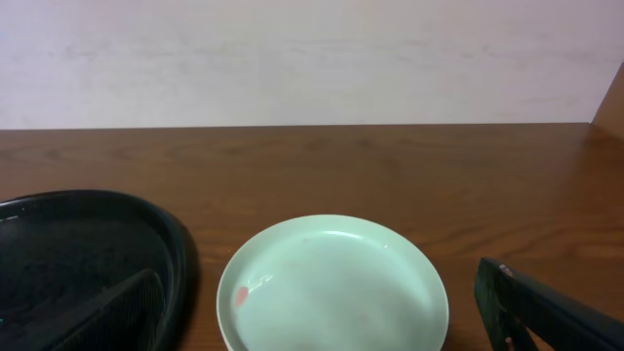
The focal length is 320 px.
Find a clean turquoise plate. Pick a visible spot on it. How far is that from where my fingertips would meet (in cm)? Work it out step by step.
Where the fingertips would meet: at (308, 290), depth: about 9.5 cm
Clean turquoise plate: at (330, 286), depth: about 29.4 cm
Ahead = object depth - fingertip depth = 29.4 - 9.5 = 19.9 cm
Right of the fingertips: about 2.0 cm
Down from the fingertips: about 6.9 cm
Total distance = sqrt(ahead^2 + right^2 + down^2) = sqrt(19.9^2 + 2.0^2 + 6.9^2) = 21.2 cm
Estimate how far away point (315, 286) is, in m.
0.29
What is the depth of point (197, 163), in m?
0.51
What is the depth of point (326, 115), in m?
0.62
